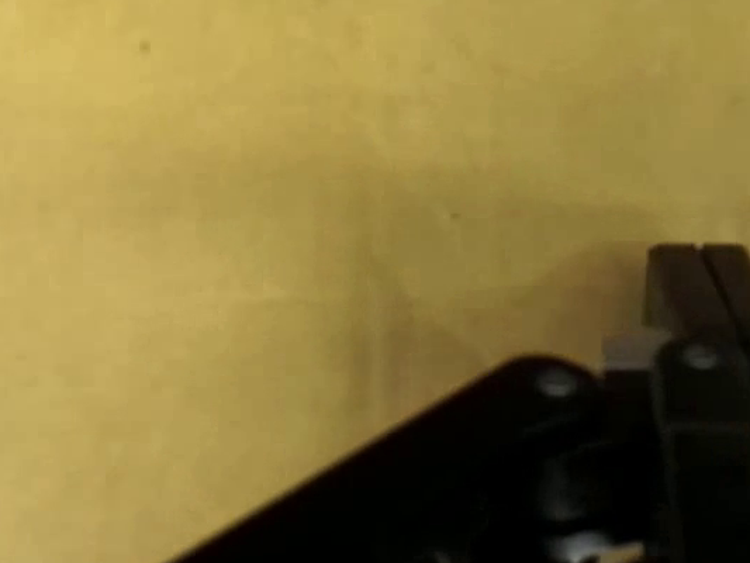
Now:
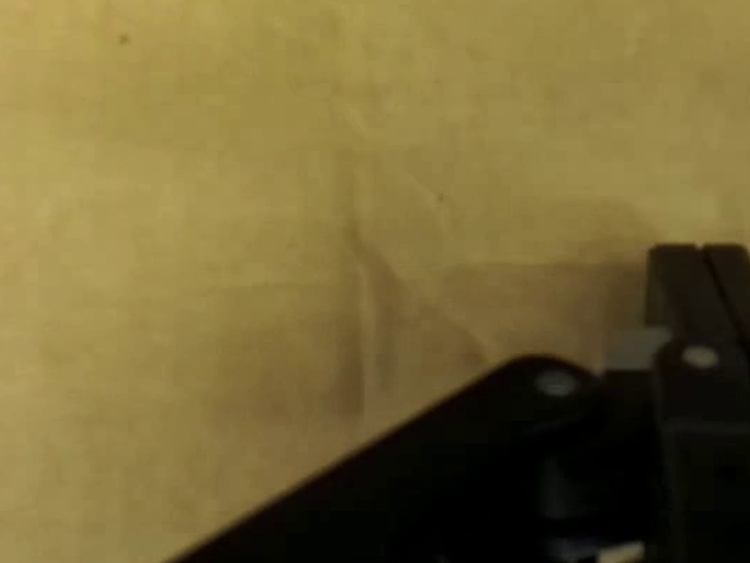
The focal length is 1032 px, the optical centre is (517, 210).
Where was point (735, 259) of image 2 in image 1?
on the gripper
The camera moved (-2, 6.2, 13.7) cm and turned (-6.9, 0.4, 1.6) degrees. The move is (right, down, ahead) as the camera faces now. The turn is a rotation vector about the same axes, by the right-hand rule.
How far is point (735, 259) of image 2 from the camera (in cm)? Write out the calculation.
Same point in image 1: it moves with the camera, so can't triangulate
Depth by eye ≈ 16.0 cm
